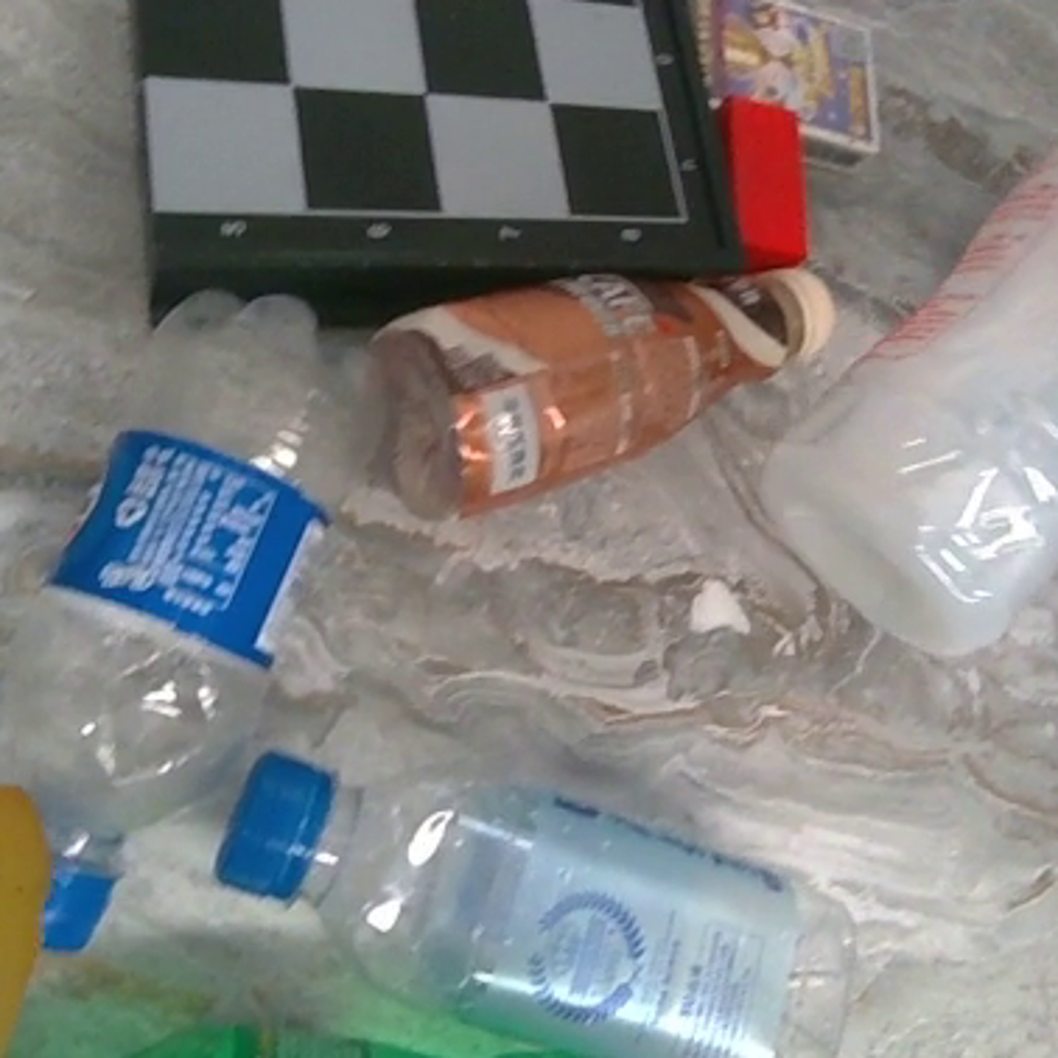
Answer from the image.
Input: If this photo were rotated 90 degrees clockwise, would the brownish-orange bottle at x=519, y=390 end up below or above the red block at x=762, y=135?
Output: above
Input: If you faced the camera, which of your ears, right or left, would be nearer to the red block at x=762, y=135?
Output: left
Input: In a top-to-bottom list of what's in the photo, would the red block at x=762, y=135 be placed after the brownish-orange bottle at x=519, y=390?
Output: no
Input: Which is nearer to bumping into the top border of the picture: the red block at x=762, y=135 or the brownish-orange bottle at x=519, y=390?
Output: the red block
